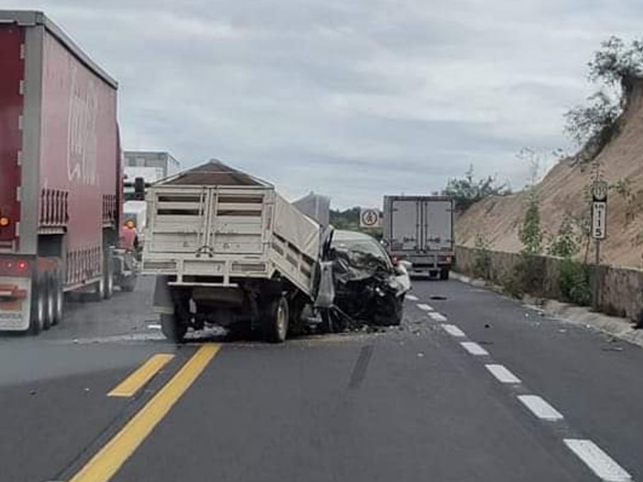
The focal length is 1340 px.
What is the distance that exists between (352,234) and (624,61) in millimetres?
37058

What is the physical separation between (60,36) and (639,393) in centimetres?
1034

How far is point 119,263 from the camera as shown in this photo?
31.6m

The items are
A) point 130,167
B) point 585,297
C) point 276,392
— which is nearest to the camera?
point 276,392

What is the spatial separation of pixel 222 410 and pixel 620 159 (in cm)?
4619

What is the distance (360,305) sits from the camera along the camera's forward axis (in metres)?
22.2

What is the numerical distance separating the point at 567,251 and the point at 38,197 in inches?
679

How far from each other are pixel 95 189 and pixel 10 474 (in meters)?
16.7

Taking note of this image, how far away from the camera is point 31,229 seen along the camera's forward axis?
18.5 metres

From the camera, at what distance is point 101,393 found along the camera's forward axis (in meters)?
13.2

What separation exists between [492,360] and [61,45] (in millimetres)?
8144

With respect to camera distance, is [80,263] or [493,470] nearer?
[493,470]

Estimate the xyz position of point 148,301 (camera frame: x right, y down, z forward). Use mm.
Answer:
(-3772, 1327, 29192)

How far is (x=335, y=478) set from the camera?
8993mm

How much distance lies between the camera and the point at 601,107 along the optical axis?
2423 inches

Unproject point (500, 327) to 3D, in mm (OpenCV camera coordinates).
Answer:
(3169, 1527, 23698)

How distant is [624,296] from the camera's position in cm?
2449

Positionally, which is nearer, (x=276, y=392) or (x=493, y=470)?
(x=493, y=470)

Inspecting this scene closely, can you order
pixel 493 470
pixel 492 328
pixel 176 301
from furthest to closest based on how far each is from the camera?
pixel 492 328 → pixel 176 301 → pixel 493 470

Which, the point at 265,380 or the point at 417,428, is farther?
the point at 265,380

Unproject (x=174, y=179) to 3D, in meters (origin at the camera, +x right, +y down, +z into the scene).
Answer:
(-2.13, -0.89, 19.42)

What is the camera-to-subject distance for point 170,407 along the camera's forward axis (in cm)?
1225

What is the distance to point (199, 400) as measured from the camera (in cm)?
1278
